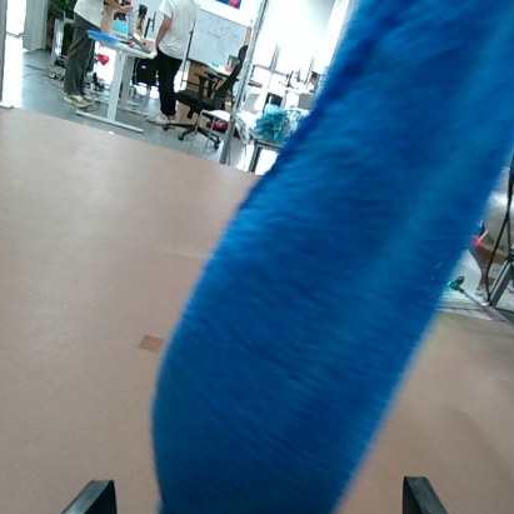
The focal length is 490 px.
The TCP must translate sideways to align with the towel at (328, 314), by 1.9 cm right.
